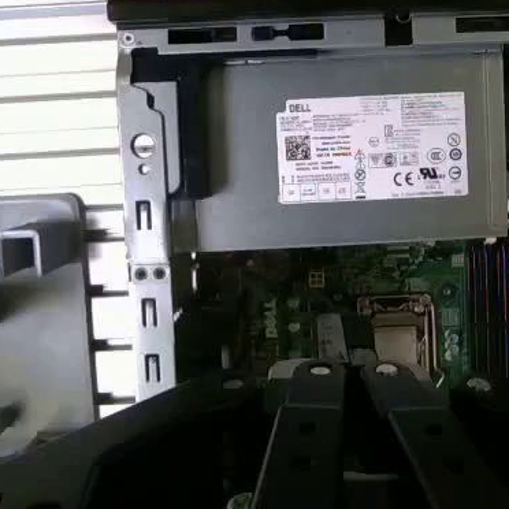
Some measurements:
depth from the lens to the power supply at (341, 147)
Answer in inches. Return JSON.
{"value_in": 9}
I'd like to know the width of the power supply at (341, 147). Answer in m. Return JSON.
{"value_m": 0.08}
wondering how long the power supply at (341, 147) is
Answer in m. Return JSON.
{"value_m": 0.12}
